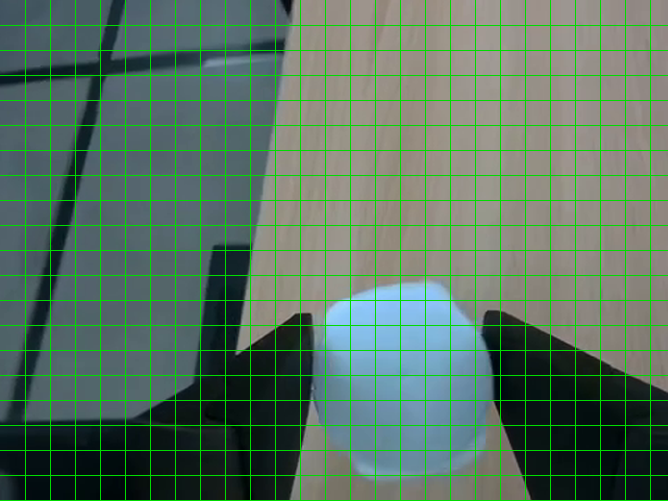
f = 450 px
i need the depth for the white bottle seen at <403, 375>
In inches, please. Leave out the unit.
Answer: 3.5
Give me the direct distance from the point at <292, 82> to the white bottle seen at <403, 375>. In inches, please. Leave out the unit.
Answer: 7.2
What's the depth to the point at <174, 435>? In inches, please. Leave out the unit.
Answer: 1.7
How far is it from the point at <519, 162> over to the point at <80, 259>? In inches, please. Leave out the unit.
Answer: 58.9
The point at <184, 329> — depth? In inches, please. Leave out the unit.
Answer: 48.1
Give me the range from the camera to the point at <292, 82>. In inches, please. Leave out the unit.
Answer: 9.1
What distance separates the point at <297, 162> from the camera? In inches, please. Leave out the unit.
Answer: 8.6
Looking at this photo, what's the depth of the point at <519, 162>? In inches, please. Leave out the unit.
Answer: 7.2
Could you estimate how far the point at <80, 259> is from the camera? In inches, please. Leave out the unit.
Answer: 55.6
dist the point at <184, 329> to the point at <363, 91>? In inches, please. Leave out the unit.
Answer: 44.2
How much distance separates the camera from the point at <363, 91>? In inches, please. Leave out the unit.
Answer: 8.5
